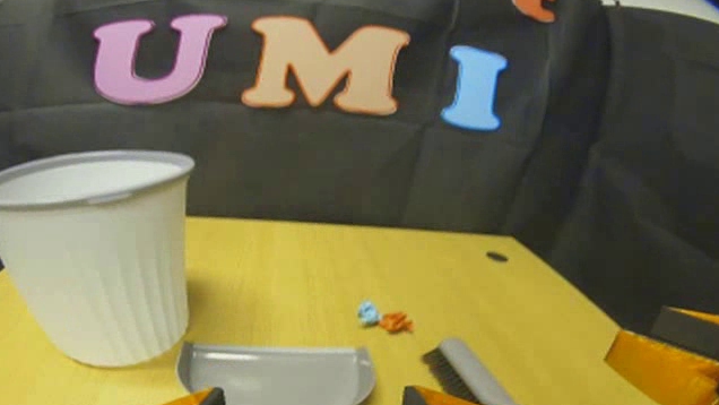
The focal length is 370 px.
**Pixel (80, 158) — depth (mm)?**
Close to 334 millimeters.

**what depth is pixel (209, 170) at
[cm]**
It's about 66.2 centimeters away.

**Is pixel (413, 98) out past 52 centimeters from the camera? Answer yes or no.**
yes

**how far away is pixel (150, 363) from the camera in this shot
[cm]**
Close to 26.4 centimeters.

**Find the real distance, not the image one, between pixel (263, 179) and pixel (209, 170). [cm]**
Around 11.1 centimeters.

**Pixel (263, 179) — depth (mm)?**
Estimated at 689 millimeters.

